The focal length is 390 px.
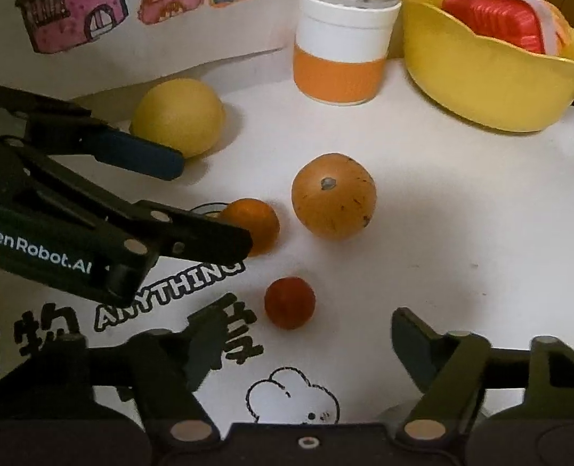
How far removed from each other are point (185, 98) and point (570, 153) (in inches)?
13.41

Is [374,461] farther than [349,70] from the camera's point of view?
No

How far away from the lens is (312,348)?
0.612ft

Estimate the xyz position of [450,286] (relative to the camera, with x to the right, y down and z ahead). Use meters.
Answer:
(0.092, 0.031, 0.211)

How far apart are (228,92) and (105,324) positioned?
0.222m

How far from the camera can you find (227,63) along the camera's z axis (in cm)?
31.5

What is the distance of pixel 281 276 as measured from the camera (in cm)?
21.3

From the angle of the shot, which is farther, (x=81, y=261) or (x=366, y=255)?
(x=366, y=255)

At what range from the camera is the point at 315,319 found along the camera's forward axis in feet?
0.645

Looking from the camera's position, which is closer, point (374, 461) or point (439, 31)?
point (374, 461)

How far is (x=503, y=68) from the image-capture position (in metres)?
0.238

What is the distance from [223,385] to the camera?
0.172 meters

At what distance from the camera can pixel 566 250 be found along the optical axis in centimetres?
23.0

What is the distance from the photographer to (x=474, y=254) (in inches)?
8.94

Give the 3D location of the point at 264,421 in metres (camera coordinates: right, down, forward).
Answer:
(-0.011, 0.083, 0.162)

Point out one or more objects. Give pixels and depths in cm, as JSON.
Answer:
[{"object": "desk", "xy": [491, 236], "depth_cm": 23.7}]

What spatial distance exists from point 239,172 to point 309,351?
0.131 m

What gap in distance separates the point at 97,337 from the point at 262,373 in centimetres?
8.5
